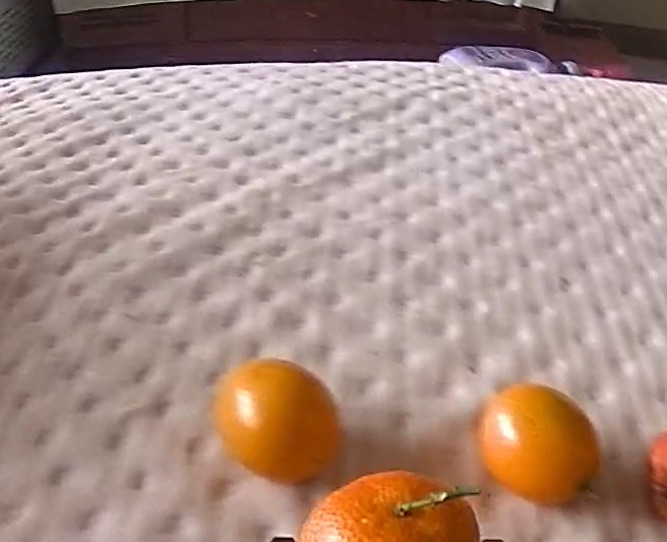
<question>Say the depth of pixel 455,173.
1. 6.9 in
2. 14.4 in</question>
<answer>2</answer>
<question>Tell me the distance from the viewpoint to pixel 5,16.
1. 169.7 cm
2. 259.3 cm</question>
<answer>1</answer>
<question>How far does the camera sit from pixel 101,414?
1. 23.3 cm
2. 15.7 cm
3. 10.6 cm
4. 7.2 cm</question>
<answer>1</answer>
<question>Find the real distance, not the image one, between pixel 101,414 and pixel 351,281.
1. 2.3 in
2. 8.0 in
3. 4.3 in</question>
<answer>3</answer>
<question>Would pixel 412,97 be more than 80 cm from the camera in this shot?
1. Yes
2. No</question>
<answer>2</answer>
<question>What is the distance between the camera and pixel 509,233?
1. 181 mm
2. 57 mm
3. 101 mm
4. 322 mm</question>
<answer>4</answer>
